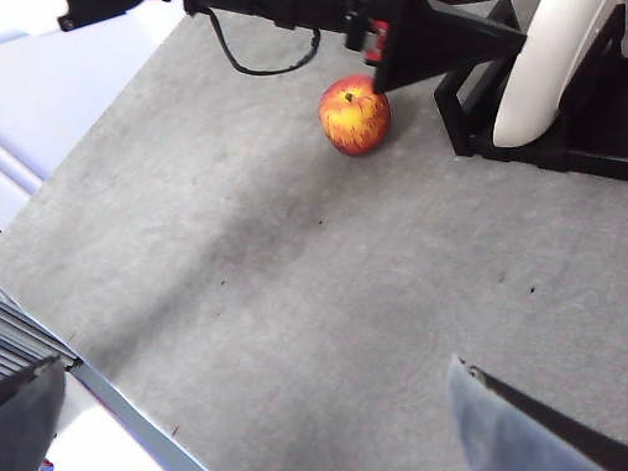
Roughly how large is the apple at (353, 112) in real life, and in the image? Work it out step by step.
Actual span ≈ 7.8 cm
Endpoints: (338, 80), (372, 150)
Span in the image = √((372 − 338)² + (150 − 80)²) = 78 px
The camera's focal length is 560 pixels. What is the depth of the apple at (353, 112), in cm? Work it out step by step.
Depth = focal length × actual span ÷ span in the image = 560 × 7.8 ÷ 78 = 56.0 cm
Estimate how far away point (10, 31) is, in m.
0.316
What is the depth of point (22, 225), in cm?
87.5
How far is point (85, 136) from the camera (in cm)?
93.3
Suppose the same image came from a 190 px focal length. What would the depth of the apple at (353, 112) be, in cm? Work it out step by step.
Depth = focal length × actual span ÷ span in the image = 190 × 7.8 ÷ 78 = 19.0 cm
